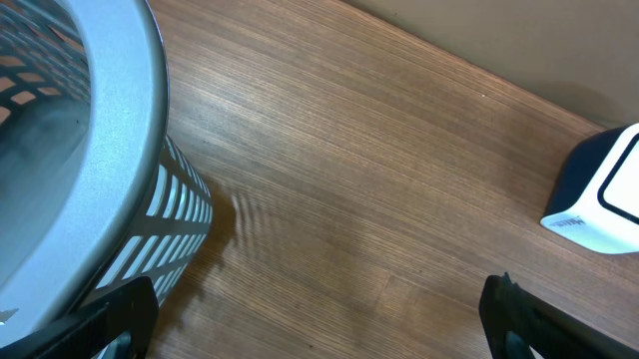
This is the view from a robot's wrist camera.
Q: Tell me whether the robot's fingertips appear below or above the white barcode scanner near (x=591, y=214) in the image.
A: In the image, the robot's fingertips are below the white barcode scanner near (x=591, y=214).
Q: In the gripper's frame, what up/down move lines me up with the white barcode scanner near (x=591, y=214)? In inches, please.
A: Shift 4.0 in down.
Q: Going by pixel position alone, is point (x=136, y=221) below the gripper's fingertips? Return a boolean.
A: False.
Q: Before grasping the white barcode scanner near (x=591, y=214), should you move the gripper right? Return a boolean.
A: True
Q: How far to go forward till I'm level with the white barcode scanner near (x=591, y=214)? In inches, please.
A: About 8.0 in, forward only.
